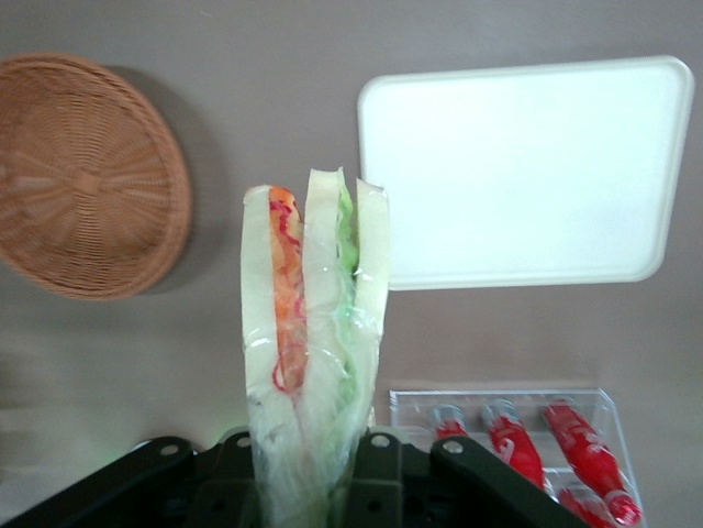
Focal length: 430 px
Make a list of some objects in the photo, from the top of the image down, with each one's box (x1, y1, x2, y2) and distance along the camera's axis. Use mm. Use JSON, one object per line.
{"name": "brown wicker basket", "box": [0, 54, 191, 300], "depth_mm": 552}
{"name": "white tray", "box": [359, 56, 693, 289], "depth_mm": 526}
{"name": "clear plastic container", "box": [390, 389, 641, 507], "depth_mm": 653}
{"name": "red soda bottle", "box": [482, 398, 545, 491], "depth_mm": 572}
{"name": "red soda bottle", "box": [545, 399, 641, 526], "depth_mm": 544}
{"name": "red soda bottle", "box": [429, 405, 468, 440], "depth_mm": 633}

